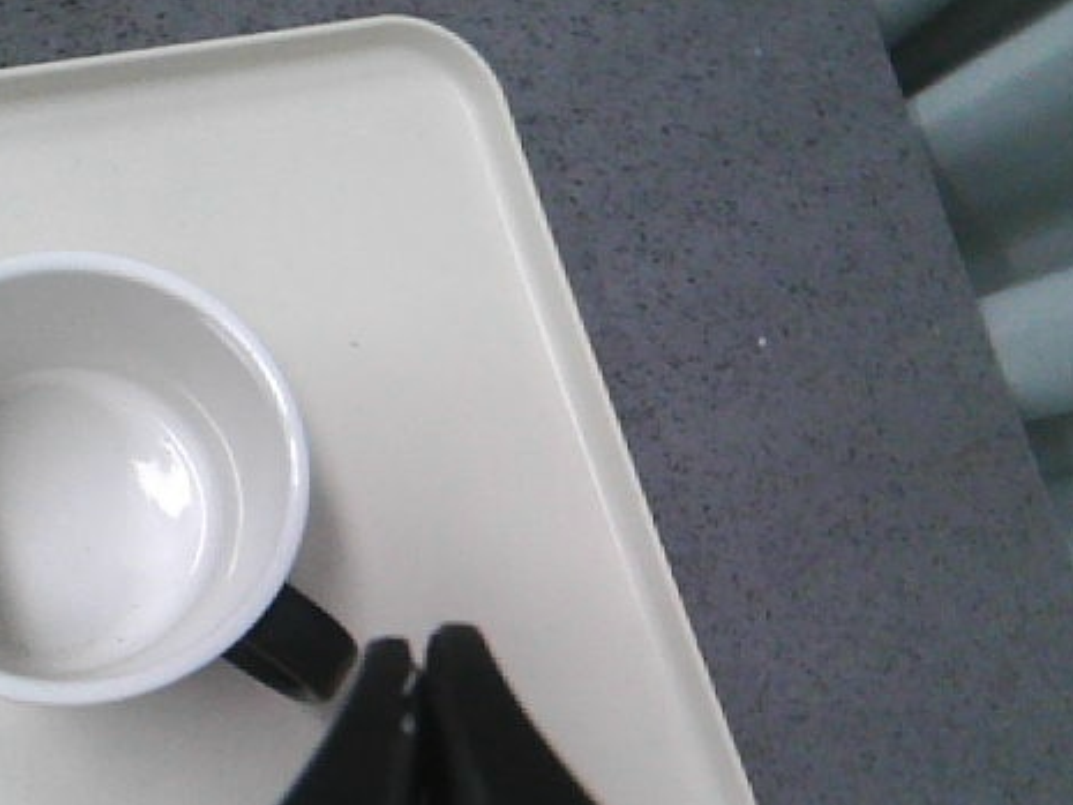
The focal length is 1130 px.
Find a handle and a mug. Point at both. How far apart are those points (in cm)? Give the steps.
Handle: pixel (296, 649), depth ≈ 25.4 cm
Mug: pixel (65, 460), depth ≈ 30.9 cm
Gap in the image plane ≈ 7.9 cm
Depth gap = 30.9 − 25.4 = 5.5 cm
Straight-line distance = √(gap in the image plane² + depth gap²) = √(7.9² + 5.5²) = 9.6 cm
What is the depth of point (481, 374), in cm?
36.4
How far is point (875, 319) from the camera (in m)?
0.425
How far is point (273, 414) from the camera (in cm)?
24.8
